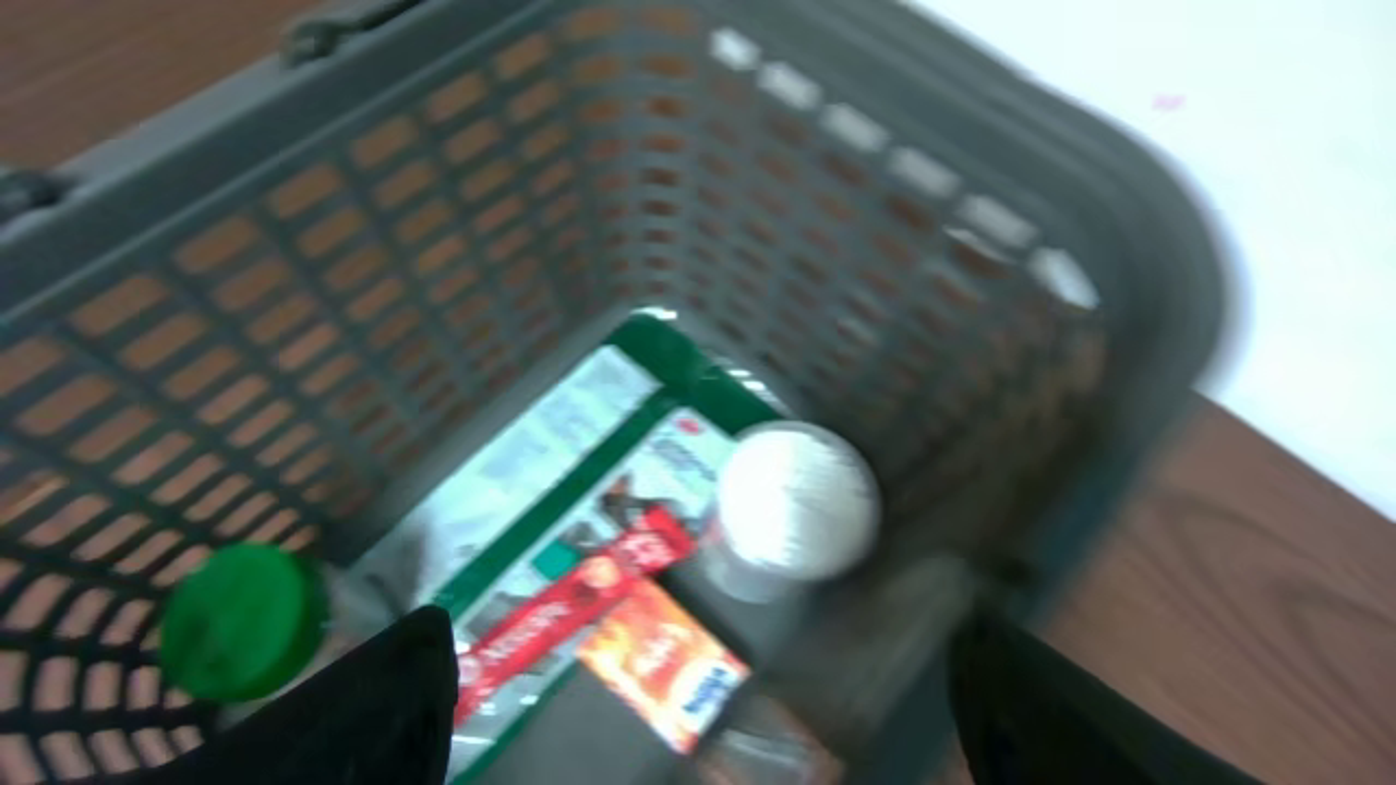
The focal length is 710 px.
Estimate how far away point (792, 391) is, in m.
0.452
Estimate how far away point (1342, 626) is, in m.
0.442
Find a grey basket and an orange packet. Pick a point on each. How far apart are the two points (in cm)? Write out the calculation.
Grey basket: pixel (317, 271), depth ≈ 29.2 cm
Orange packet: pixel (651, 653), depth ≈ 35.9 cm
Difference in the image plane ≈ 22.6 cm
Depth difference = 35.9 − 29.2 = 6.7 cm
Distance = √(difference in the image plane² + depth difference²) = √(22.6² + 6.7²) = 23.6 cm
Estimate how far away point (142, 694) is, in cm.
32.8
